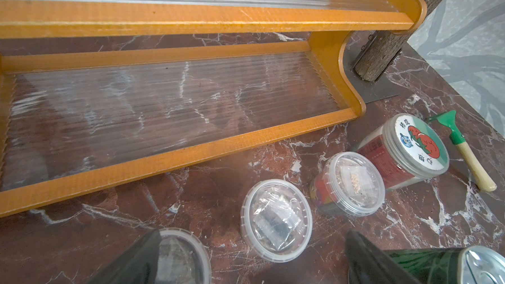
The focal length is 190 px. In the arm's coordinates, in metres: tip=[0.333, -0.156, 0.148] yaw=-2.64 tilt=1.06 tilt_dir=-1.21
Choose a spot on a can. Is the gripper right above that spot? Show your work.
Can: at (469, 275)
Going straight down, the gripper lands at: (221, 254)
Gap right in the image ≈ 0.170 m
Gap up in the image ≈ -0.016 m
Image right, in the arm's axes = (cos(yaw), sin(yaw)) = (cos(-2.64), sin(-2.64)) = (-0.877, -0.481)
Image up, in the arm's axes = (-sin(yaw), cos(yaw)) = (0.481, -0.877)
Move = gap right × image right + gap up × image up = 0.170 × (-0.877, -0.481) + (-0.016) × (0.481, -0.877) = (-0.157, -0.068) m
New position = tip + move = (0.333, -0.156) + (-0.157, -0.068) = (0.176, -0.224) m
Length of the move = √((-0.157)² + (-0.068)²) = 0.171 m
Lined up (within 0.02 m)? 0.171 ≥ 0.02, so no
